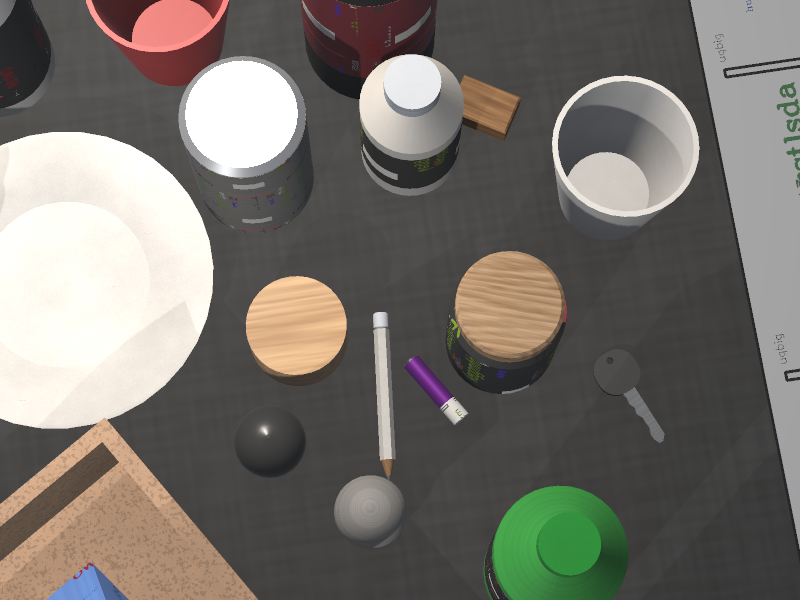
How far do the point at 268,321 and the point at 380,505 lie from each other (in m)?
0.119

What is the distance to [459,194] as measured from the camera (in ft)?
3.721

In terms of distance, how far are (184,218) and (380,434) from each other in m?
0.165

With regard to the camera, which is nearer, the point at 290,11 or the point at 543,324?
the point at 543,324

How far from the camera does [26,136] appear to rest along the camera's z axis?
1140 mm

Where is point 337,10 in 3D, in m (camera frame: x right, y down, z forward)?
(-0.032, -0.149, 1.014)

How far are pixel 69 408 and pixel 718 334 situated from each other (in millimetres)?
367

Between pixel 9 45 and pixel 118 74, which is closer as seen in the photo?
pixel 9 45

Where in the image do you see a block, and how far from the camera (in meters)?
(488, 108), 1.128 meters

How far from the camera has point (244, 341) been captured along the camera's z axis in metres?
1.114

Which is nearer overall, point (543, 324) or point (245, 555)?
point (543, 324)

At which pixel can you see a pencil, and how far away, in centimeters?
(384, 391), 110.0 centimeters

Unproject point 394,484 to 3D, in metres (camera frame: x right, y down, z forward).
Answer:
(-0.003, 0.101, 1.074)

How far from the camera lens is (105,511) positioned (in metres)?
1.090

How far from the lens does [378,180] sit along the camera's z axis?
112.6 centimetres

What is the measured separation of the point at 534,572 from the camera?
0.959 metres

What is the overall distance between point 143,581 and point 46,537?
0.195 feet

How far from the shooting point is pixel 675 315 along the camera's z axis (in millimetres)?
1119

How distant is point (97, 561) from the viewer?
1.084m
